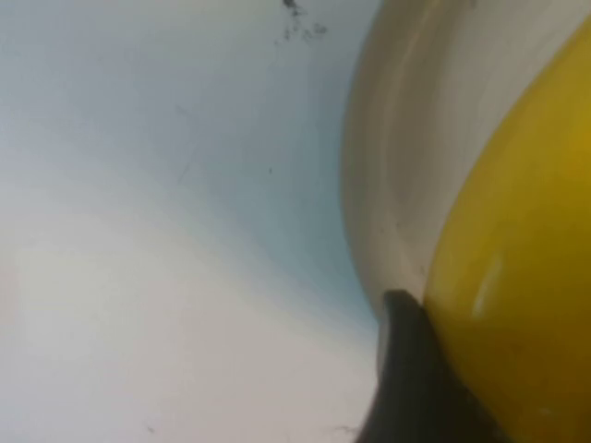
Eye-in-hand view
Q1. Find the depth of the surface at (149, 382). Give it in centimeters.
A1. I'd estimate 20.2 cm.

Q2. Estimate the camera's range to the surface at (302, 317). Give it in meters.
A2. 0.188 m or so.

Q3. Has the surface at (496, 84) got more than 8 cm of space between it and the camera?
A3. yes

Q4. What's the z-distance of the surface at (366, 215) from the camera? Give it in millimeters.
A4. Maybe 182 mm.

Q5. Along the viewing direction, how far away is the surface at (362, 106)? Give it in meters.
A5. 0.174 m.

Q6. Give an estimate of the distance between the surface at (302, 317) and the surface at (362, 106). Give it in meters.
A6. Best guess: 0.072 m.

